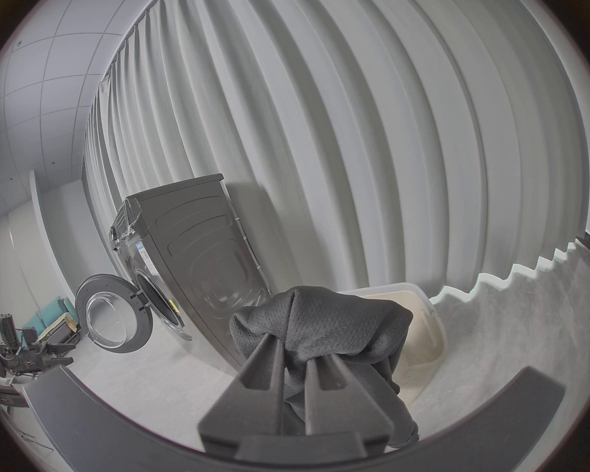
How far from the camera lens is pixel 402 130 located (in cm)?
49.3

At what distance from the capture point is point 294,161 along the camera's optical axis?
727 mm

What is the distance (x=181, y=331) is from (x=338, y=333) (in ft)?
2.739

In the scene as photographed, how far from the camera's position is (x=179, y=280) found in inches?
17.60

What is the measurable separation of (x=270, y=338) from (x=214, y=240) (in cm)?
60.0

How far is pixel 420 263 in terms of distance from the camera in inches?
26.01

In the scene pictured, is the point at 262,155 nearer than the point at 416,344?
No

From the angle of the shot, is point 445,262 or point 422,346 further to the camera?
point 445,262

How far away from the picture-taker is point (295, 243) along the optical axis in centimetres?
79.8

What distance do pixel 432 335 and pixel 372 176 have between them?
1.727 feet

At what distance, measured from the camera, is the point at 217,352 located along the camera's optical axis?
501mm

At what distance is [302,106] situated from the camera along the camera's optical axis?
1.741 ft

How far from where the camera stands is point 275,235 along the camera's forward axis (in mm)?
882

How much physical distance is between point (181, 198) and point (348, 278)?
2.530 feet

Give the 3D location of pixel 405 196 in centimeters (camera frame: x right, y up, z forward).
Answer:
(44.6, 16.1, 60.5)

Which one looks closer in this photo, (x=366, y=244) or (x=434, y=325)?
(x=434, y=325)

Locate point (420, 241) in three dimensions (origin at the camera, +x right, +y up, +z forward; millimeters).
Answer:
(534, -25, 627)

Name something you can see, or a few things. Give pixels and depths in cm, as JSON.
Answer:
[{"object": "bunched cloth", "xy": [323, 325], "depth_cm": 6.9}]
